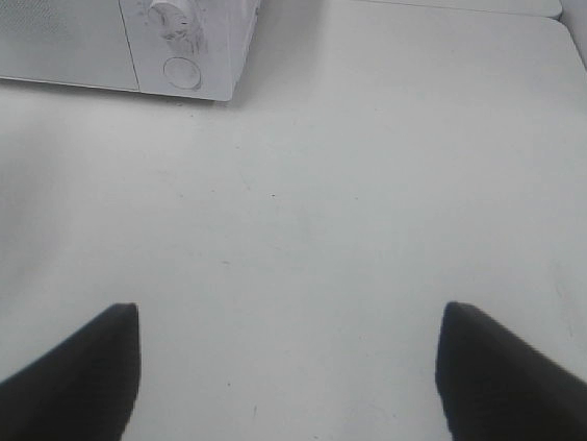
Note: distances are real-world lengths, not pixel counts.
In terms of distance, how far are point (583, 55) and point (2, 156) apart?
0.645m

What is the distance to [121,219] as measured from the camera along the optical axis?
0.443 metres

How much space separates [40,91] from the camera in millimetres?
538

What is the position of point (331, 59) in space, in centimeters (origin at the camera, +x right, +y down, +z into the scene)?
(4.4, -18.5, 59.6)

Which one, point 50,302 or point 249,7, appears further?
point 249,7

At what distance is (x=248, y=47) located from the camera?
1.859ft

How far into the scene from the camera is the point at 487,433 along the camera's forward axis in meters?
0.099

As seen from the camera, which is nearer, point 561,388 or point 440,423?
point 561,388

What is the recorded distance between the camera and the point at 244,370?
36.9 centimetres

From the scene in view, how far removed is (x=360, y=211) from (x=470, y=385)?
0.359 metres

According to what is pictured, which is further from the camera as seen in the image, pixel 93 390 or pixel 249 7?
pixel 249 7

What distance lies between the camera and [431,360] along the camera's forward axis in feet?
1.247

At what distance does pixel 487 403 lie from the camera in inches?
3.88

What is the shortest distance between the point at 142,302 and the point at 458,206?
28.4cm

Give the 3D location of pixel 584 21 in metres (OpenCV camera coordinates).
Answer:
(0.351, -0.240, 0.628)

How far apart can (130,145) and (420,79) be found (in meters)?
0.323

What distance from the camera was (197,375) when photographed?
0.366 metres
